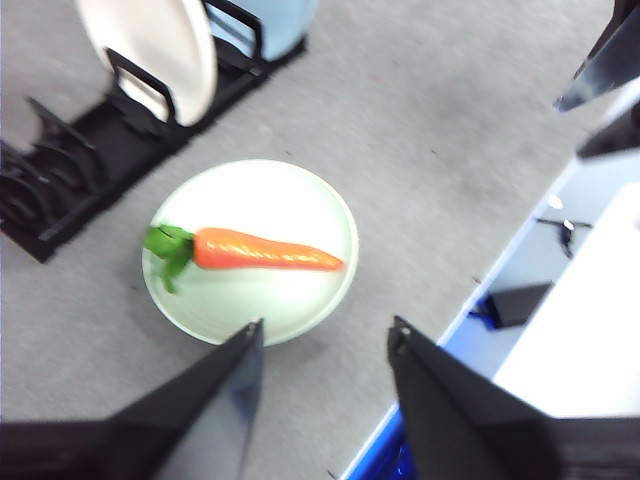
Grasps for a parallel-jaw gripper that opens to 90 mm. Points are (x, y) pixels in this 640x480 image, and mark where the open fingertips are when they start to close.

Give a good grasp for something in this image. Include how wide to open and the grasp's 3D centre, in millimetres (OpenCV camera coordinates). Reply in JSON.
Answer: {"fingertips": [[231, 291], [253, 221]], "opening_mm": 79, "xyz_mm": [-84, 14, 449]}

